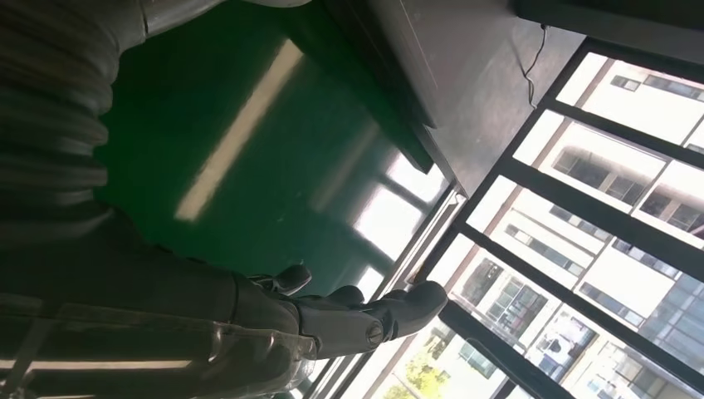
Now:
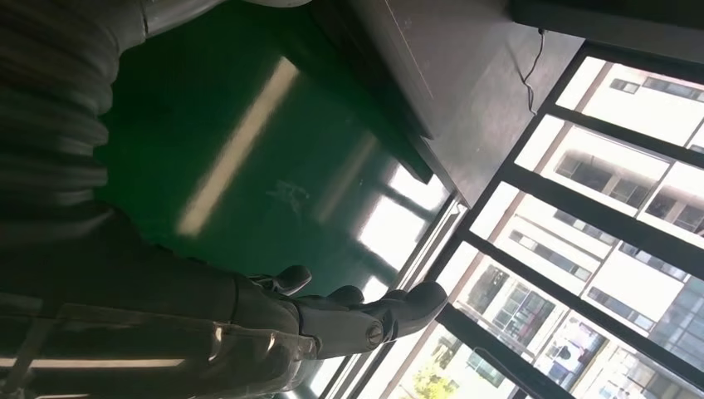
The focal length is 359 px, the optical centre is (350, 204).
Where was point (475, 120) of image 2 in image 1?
[475, 112]
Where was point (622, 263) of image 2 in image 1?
[615, 259]
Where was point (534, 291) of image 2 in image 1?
[527, 285]
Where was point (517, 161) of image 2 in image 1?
[516, 155]
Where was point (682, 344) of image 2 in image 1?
[669, 340]
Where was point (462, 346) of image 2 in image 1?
[455, 337]
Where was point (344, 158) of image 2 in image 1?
[344, 147]
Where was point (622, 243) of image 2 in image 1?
[615, 240]
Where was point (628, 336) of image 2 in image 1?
[618, 331]
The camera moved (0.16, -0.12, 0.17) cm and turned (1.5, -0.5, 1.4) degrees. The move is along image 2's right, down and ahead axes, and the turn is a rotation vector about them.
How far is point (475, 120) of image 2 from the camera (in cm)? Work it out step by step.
In image 1: (475, 112)
Lens distortion: small
Without the rotation = (475, 112) rotated by (-1.5, 0.5, -1.4) degrees = (476, 119)
Shift in x = 476 − 475 = 1 px, too small to triangulate
Depth ≈ 44.1 cm
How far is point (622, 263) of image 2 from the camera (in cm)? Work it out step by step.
In image 1: (615, 259)
Lens distortion: small
Without the rotation = (615, 259) rotated by (-1.5, 0.5, -1.4) degrees = (622, 262)
Shift in y = 262 − 263 = -1 px, too small to triangulate
Depth ≈ 190.2 cm
